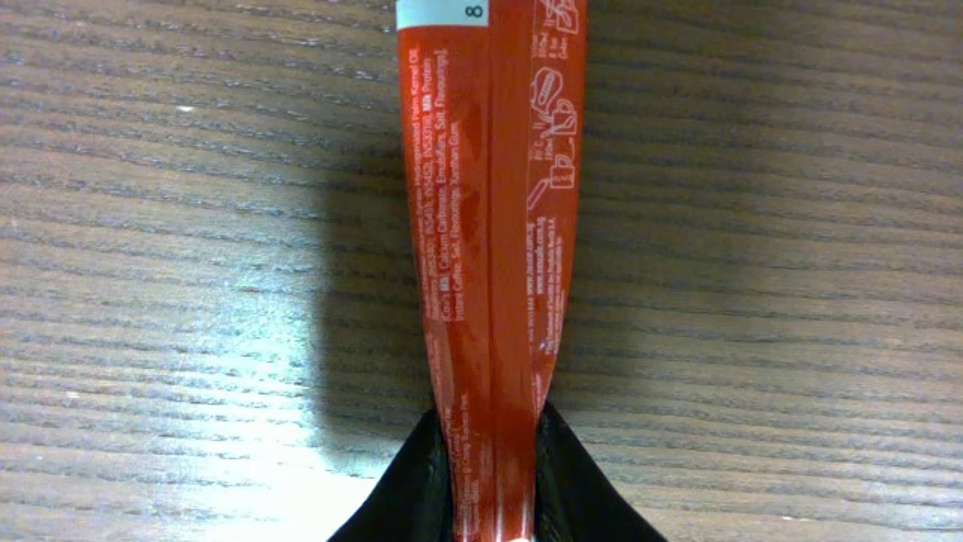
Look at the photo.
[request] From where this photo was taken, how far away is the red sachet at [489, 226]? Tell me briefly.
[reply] Roughly 75 millimeters from the viewpoint.
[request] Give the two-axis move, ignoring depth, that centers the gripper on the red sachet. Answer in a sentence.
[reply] I'd say 2 millimeters right and 46 millimeters up.
